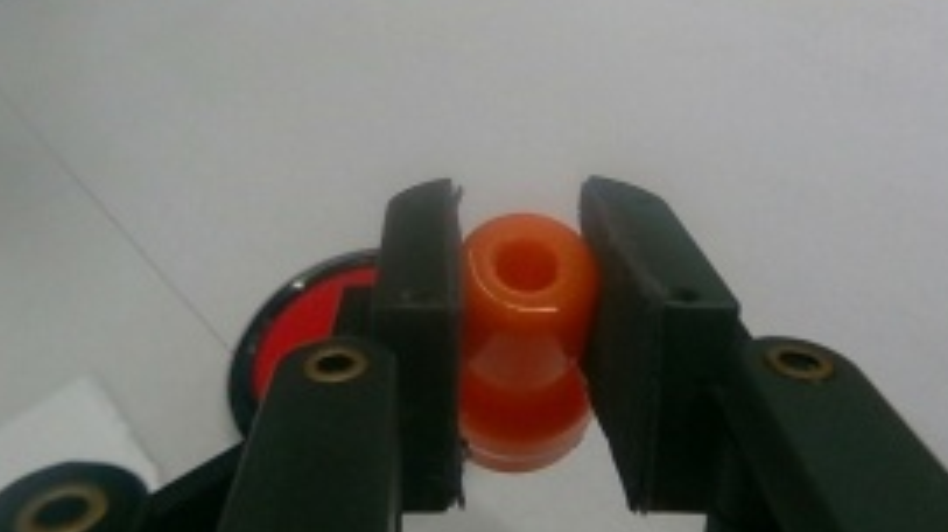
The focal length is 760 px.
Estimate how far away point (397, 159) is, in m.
0.264
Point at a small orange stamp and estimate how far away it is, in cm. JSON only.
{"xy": [519, 330], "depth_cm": 9.2}
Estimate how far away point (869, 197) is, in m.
0.215
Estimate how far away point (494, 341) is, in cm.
9.3
